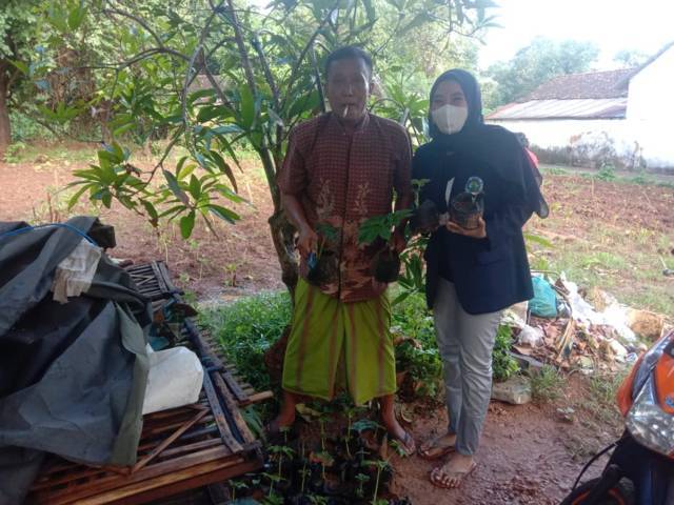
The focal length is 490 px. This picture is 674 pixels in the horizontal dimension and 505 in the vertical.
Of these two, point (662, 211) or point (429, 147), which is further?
point (662, 211)

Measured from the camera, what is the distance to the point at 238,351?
9.20 feet

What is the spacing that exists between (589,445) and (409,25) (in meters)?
2.17

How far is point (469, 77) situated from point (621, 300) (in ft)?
11.0

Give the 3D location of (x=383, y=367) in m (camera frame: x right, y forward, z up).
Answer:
(0.21, 2.16, -0.51)

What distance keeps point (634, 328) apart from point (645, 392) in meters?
2.60

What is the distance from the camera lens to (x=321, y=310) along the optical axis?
209cm

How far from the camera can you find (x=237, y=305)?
357cm

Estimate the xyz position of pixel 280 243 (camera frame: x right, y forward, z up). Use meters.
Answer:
(-0.29, 2.51, 0.05)

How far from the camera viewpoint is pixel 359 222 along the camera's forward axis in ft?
6.49

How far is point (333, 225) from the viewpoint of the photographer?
1999mm

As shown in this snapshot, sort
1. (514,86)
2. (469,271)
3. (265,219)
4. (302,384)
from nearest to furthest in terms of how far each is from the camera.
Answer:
(469,271), (302,384), (265,219), (514,86)

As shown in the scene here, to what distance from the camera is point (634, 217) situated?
7.28 meters

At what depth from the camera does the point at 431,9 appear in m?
2.10

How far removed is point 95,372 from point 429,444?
149 centimetres

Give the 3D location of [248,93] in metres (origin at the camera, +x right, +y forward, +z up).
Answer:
(-0.34, 1.84, 0.60)

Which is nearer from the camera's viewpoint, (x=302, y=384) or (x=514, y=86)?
(x=302, y=384)

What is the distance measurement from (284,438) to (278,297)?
164 cm

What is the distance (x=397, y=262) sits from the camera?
6.70 ft

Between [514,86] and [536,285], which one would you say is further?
[514,86]

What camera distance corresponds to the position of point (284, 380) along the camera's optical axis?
2.18 meters

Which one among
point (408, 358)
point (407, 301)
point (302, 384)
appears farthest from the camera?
point (407, 301)

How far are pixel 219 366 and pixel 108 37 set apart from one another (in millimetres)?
2006
